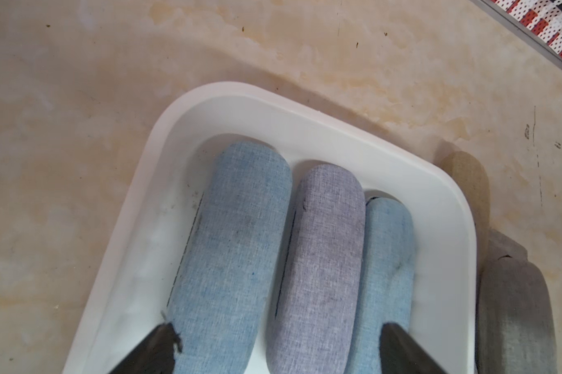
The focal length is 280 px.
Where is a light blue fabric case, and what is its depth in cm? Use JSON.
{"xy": [223, 282], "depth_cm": 17.5}
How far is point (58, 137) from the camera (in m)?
0.189
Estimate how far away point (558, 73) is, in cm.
46.0
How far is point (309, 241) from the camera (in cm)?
20.4
